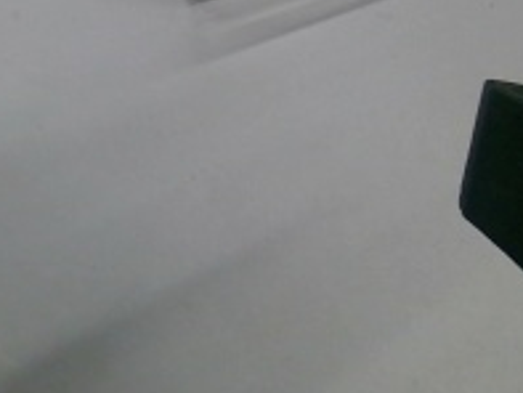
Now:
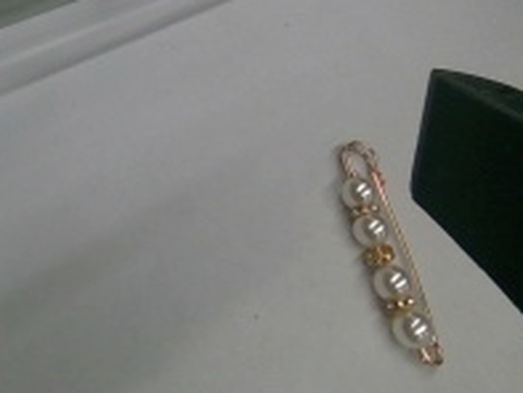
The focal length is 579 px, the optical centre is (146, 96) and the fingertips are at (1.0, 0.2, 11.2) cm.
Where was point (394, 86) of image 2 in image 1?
out of view
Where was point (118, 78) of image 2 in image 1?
[344, 41]
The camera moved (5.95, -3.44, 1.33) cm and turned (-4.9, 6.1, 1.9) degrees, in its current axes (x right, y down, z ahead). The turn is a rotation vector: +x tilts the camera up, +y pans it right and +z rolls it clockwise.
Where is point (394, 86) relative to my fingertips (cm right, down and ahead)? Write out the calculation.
Same point in image 1: out of view, so can't triangulate
Estimated depth ≈ 23.7 cm
Right of the camera = (x − centre x) × depth / focal length = (394 − 146) × 23.7 / 579 = 10.2 cm
Down from the camera = (y − centre y) × depth / focal length = (86 − 96) × 23.7 / 579 = -0.4 cm
From the fingertips = (right, down, depth) − fingertips = (10.2, -0.4, 23.7) − (1.0, 0.2, 11.2) = (9.2, -0.6, 12.5) cm
Between the fingers? no
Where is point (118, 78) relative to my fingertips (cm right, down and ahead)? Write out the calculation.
Same point in image 1: (344, 41)
Lens distortion: small
Without the rotation = (344, 41) rotated by (4.9, -6.1, -1.9) degrees = (277, -13)
Disparity in x = 277 − 118 = 159 px
Pixels from centre = 277 − 146 = 131 px
Depth = (focal length × move right − pixels from centre × move ahead) / disparity = (579 × 5.95 − 131 × 1.33) / 159 = (3445.05 − 174.23) / 159 = 3270.82 / 159 = 20.6 cm
Right of the camera = (x − centre x) × depth / focal length = (118 − 146) × 20.6 / 579 = -1.0 cm
Down from the camera = (y − centre y) × depth / focal length = (78 − 96) × 20.6 / 579 = -0.6 cm
From the fingertips = (right, down, depth) − fingertips = (-1.0, -0.6, 20.6) − (1.0, 0.2, 11.2) = (-2.0, -0.8, 9.4) cm
Between the fingers? no
